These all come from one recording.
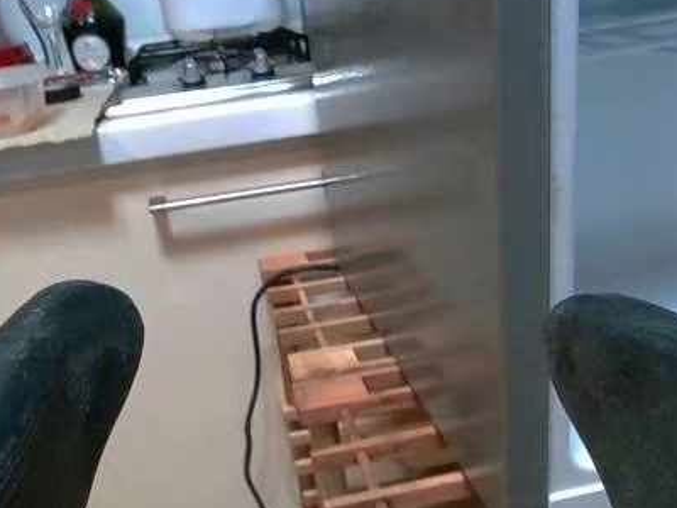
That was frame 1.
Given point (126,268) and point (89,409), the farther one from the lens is point (126,268).
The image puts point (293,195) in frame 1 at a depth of 28.5 in.
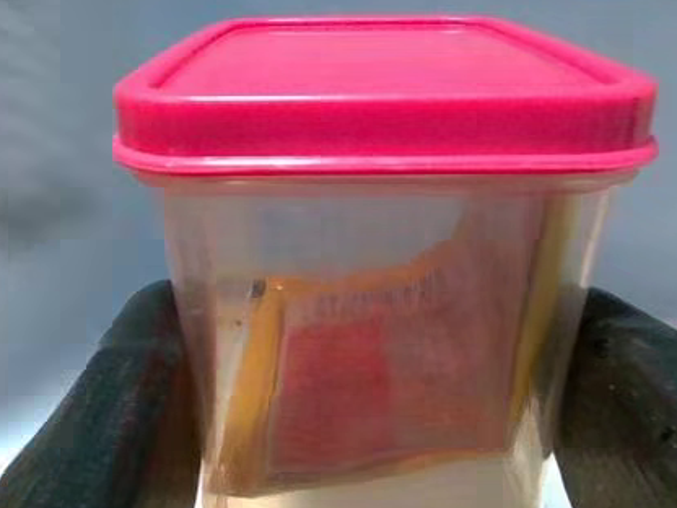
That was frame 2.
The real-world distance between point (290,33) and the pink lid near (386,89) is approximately 1.9 in.
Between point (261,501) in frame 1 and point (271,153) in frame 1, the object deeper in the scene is point (261,501) in frame 1.
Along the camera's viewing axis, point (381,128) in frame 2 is 2.5 in out.
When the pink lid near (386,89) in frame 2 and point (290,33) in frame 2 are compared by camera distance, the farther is point (290,33) in frame 2.
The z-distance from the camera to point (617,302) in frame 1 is 3.6 in.
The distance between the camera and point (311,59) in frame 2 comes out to 3.5 in.
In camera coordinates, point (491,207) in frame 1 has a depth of 11.5 in.
